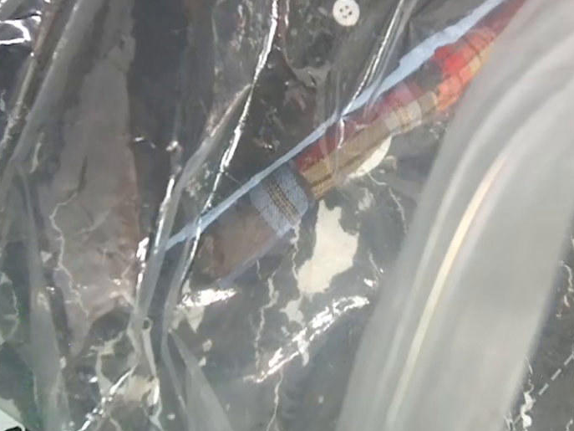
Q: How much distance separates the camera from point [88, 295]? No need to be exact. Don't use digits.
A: Twenty-five centimetres.
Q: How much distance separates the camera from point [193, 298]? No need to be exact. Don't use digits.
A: Twenty-five centimetres.
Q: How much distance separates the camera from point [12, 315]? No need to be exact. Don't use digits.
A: Twenty-five centimetres.
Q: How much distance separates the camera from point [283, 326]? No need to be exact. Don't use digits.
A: Twenty-five centimetres.
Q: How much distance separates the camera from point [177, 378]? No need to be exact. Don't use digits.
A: Twenty-four centimetres.
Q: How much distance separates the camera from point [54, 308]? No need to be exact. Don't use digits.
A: Twenty-five centimetres.
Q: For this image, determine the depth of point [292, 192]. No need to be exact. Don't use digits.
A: Twenty-six centimetres.
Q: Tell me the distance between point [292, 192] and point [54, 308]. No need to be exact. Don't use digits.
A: Eleven centimetres.
